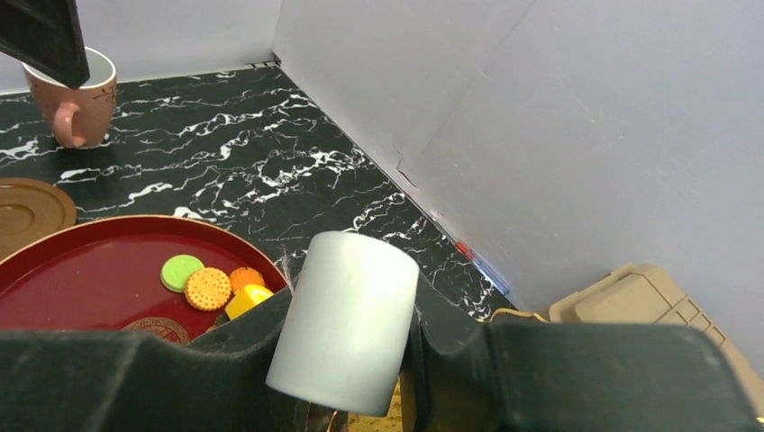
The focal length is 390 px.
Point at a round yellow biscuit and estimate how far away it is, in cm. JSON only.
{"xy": [208, 285], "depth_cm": 42.5}
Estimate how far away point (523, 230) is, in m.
0.627
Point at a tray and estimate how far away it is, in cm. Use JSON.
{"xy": [80, 283], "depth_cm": 38.7}
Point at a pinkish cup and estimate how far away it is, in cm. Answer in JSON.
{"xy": [75, 108], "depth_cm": 42.1}
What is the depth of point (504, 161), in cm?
61.0
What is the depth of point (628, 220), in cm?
53.2
